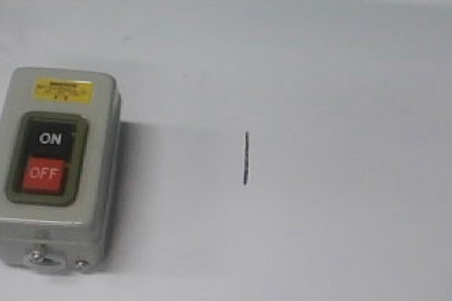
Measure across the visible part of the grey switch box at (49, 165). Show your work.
True size: about 10.6 cm
Endpoints: (37, 270), (61, 70)
Size in pixels = sqrt((61 - 37)^2 + (270 - 70)^2) = 201 px
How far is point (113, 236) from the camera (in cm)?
36.4
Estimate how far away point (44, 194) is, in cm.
31.4
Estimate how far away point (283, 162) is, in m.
0.397
